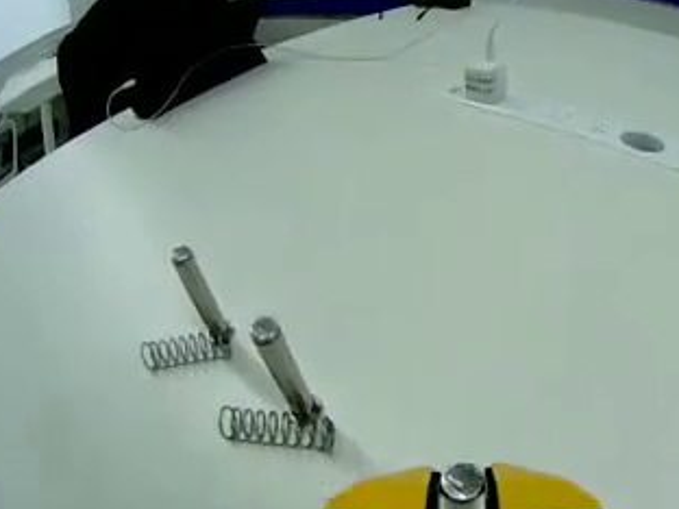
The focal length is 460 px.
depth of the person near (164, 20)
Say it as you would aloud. Fifty-six centimetres
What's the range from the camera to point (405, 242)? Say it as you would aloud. Twenty-eight centimetres
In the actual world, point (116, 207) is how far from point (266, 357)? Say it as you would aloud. Thirty-one centimetres
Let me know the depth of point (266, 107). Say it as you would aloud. Fifty-three centimetres
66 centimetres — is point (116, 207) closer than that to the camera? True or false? True
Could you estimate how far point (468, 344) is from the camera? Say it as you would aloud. Twenty-one centimetres
